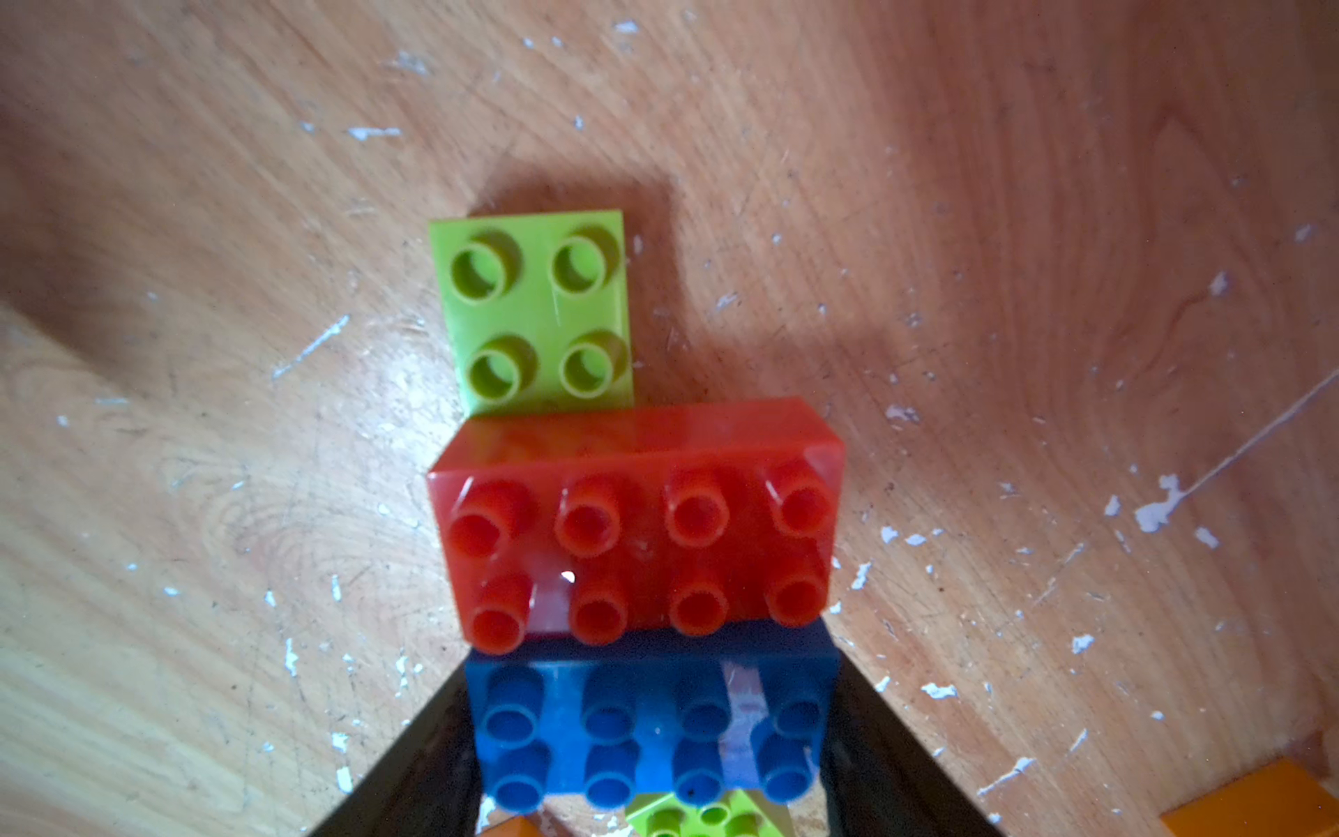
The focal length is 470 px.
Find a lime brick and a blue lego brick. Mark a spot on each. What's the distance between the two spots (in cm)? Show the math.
Lime brick: pixel (532, 274), depth: about 8.1 cm
Blue lego brick: pixel (746, 675), depth: about 8.0 cm
Difference across the image: about 7.4 cm
Depth difference = 8.1 - 8.0 = 0.1 cm
Total distance = sqrt(difference across the image^2 + depth difference^2) = sqrt(7.4^2 + 0.1^2) = 7.4 cm
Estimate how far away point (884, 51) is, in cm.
8.8
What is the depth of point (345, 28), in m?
0.08
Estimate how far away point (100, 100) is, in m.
0.08
